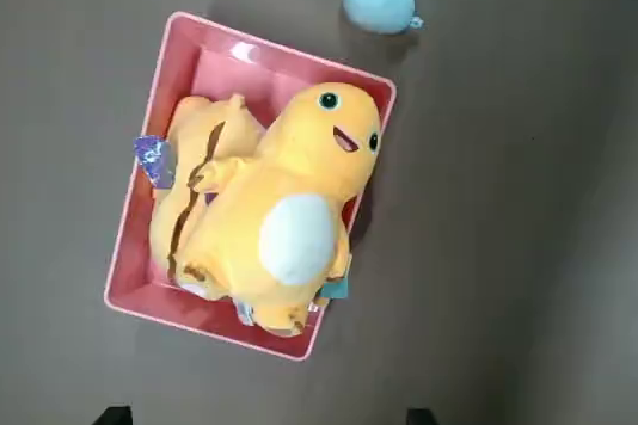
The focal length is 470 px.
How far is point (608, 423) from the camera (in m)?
0.665
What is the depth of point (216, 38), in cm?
49.4
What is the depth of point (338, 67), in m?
0.468
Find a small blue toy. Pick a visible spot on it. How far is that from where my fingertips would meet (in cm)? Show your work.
Where the fingertips would meet: at (272, 416), depth: about 15.6 cm
Small blue toy: at (378, 0), depth: about 48.7 cm
Forward = object depth - fingertip depth = 48.7 - 15.6 = 33.1 cm
Right of the fingertips: about 9.4 cm
Down from the fingertips: about -33.2 cm
Total distance = sqrt(forward^2 + right^2 + down^2) = sqrt(33.1^2 + 9.4^2 + (-33.2)^2) = 47.8 cm
